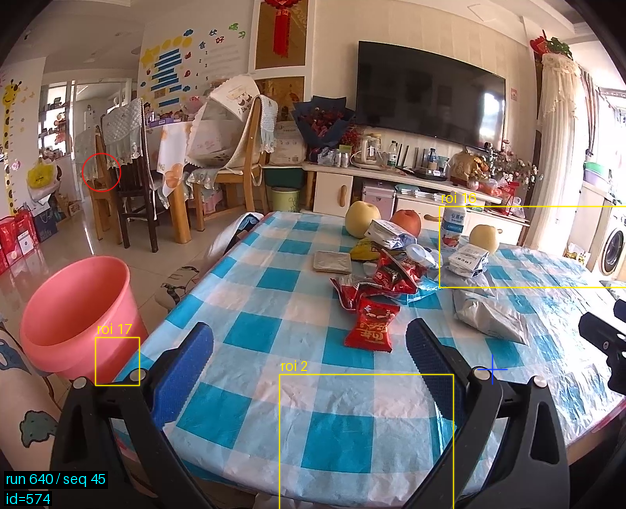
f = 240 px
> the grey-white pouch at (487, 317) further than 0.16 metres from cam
Yes.
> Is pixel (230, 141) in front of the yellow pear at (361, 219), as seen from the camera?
No.
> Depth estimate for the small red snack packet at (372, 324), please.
Approximately 0.256 metres.
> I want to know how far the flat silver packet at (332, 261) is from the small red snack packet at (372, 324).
Approximately 0.169 metres.
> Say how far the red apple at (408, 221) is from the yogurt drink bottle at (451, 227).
Approximately 0.103 metres.
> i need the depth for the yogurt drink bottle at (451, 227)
Approximately 0.461 metres.
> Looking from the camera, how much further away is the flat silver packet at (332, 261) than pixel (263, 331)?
Approximately 0.140 metres.
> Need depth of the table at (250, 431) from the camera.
Approximately 0.158 metres.
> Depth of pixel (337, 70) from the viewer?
Approximately 1.416 metres.
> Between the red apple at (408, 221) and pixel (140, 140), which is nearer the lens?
The red apple at (408, 221).
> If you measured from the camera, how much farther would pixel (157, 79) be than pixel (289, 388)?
Approximately 1.408 metres.
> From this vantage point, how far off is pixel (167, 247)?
Approximately 1.380 metres.
